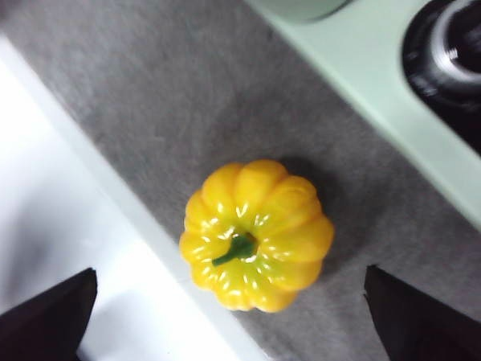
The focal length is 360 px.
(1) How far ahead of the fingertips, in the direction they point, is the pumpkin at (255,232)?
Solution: Roughly 5.7 centimetres ahead of the tips.
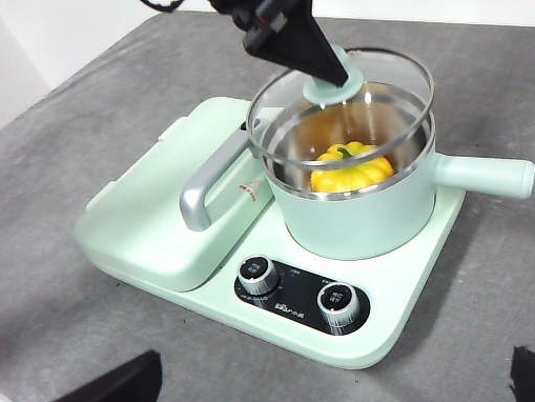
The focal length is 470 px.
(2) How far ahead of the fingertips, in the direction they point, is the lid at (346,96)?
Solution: Roughly 32.0 centimetres ahead of the tips.
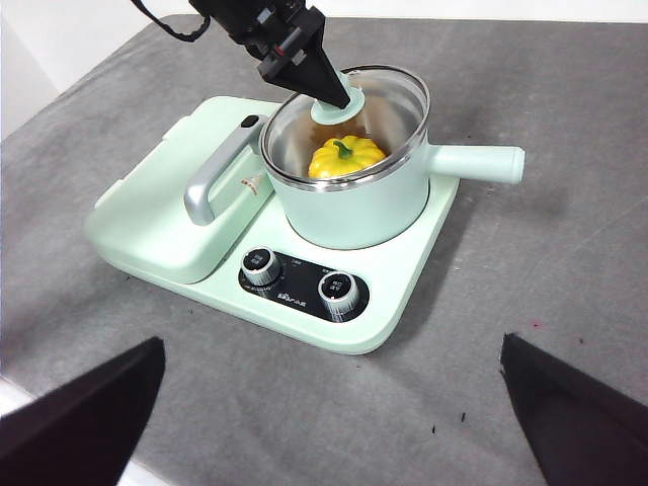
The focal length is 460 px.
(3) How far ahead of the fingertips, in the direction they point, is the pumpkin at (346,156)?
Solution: Roughly 33.7 centimetres ahead of the tips.
